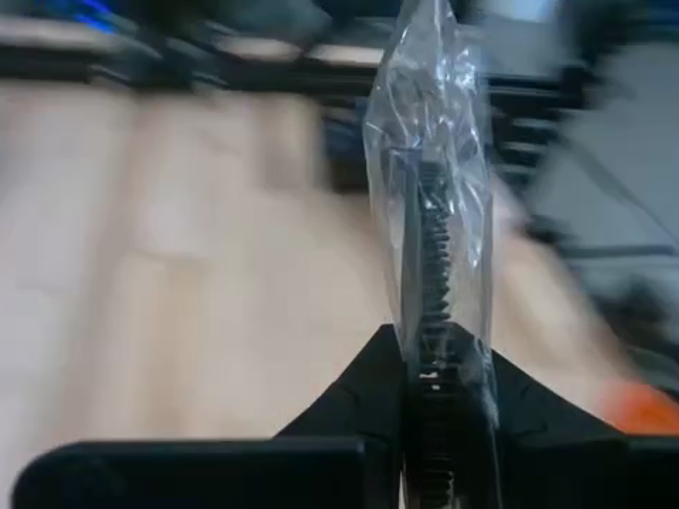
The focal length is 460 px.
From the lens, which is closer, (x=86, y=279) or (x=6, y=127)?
(x=86, y=279)

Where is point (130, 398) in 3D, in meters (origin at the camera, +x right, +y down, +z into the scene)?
(-0.126, 0.087, 0.288)

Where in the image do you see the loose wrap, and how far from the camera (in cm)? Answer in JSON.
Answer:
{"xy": [423, 85], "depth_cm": 8.2}

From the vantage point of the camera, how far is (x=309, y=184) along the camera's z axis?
476mm

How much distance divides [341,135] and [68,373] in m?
0.298

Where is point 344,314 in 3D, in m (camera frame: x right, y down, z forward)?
(0.005, 0.046, 0.352)

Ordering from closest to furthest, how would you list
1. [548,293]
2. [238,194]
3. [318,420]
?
[318,420] < [548,293] < [238,194]

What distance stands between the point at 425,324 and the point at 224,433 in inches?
9.36

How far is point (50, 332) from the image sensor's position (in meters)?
0.317

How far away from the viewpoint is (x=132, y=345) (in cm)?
31.6

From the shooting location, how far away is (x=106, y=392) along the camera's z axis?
11.41 inches

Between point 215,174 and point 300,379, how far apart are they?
0.251 meters

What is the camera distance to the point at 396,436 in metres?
0.062

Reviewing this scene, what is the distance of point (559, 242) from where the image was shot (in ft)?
1.448

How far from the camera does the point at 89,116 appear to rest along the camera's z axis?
528mm

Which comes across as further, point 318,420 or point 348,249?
point 348,249

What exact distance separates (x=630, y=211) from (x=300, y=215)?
2.128 metres

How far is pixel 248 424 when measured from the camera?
0.281 m
